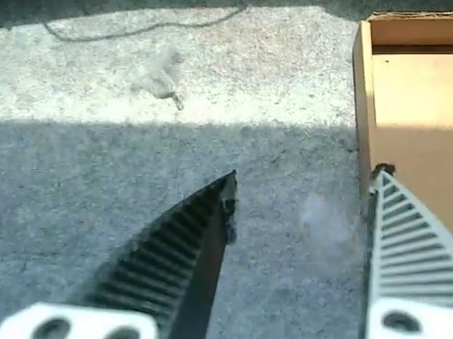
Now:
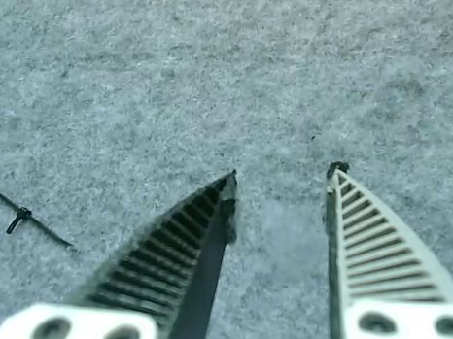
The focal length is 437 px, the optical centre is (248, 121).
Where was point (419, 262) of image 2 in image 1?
on the gripper
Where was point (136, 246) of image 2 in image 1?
on the gripper
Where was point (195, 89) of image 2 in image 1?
hidden
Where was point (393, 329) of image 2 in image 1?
on the gripper
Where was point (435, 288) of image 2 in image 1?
on the gripper
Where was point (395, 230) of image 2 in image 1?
on the gripper
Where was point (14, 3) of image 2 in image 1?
out of view
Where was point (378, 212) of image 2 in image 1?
on the gripper
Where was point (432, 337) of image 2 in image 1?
on the gripper
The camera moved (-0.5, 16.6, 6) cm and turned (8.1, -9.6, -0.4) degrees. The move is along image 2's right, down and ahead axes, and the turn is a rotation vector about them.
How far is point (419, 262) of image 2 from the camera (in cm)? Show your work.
Same point in image 1: it moves with the camera, so can't triangulate
Depth ≈ 9.1 cm
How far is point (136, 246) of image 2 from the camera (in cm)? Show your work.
Same point in image 1: it moves with the camera, so can't triangulate
Depth ≈ 9.8 cm
